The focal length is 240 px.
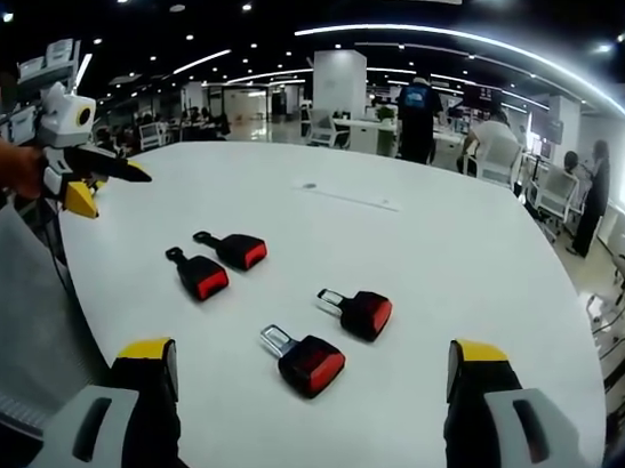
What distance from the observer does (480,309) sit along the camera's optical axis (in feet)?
0.917

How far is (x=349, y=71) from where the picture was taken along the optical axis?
4.357 m

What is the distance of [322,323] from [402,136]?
114.35 inches

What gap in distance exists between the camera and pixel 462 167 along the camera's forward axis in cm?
244.5

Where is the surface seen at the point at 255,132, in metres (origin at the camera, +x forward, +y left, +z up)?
(5.482, 1.387, 2.502)

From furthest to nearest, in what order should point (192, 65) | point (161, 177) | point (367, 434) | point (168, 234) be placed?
1. point (192, 65)
2. point (161, 177)
3. point (168, 234)
4. point (367, 434)

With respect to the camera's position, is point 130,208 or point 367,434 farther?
point 130,208

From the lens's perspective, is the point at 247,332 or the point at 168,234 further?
the point at 168,234

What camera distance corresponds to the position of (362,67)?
439.0 cm

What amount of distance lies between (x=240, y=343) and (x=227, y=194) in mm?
492

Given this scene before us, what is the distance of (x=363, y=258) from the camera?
0.393 metres

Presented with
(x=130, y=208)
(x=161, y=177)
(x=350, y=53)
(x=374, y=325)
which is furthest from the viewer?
(x=350, y=53)

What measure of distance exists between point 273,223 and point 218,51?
6.624 metres

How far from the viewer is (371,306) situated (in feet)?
0.830

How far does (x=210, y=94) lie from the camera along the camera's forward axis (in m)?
5.725

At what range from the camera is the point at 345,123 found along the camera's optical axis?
301.0cm

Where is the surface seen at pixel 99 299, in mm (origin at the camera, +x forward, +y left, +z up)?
(261, 336, -104)

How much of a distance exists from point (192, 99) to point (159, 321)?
732.5cm

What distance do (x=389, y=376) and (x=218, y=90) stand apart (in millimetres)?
7566

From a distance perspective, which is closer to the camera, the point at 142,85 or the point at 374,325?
the point at 374,325

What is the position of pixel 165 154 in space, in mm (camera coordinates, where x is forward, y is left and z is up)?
(1377, 1007, 554)

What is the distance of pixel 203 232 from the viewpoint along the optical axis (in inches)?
17.10

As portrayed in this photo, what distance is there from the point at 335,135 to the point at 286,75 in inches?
166.66
